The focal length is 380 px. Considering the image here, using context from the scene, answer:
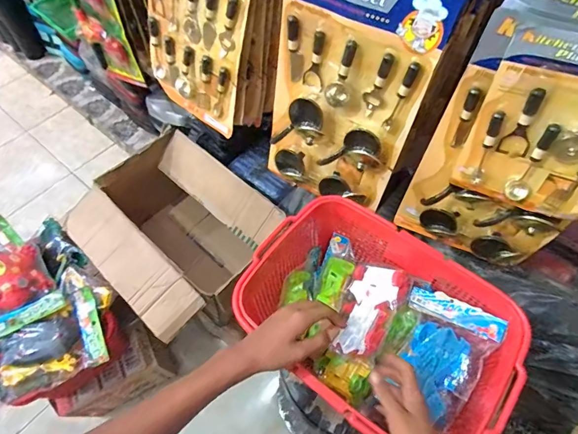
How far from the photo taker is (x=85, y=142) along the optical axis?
5.869 feet

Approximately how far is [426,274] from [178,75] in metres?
0.690

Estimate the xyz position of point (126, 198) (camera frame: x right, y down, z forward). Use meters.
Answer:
(-0.492, -0.057, 1.142)

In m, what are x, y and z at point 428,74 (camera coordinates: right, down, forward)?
(0.221, -0.226, 0.601)

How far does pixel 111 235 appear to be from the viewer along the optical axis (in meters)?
0.963

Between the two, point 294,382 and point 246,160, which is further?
point 246,160

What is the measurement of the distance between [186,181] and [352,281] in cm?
64.7

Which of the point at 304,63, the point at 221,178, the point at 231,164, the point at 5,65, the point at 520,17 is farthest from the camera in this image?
the point at 5,65

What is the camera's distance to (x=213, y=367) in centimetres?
44.4

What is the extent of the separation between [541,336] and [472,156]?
1.934 feet

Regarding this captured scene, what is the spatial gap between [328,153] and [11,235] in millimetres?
824

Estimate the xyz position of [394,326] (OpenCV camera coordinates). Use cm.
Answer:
(18.4, 19.0, 65.8)

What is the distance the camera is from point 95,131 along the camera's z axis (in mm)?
1803

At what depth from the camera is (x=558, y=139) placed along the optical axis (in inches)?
21.88

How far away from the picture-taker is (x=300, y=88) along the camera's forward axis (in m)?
0.741

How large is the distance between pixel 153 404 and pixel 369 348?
342 mm

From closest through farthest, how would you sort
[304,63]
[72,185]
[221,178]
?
[304,63], [221,178], [72,185]

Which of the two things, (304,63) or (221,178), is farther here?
(221,178)

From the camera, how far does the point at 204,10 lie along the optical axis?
0.740m

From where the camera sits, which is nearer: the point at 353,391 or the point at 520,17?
the point at 520,17

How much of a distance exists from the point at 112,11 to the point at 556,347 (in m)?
1.460

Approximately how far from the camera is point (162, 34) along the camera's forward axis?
0.842 metres

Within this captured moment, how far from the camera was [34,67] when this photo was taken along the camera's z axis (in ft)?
6.253
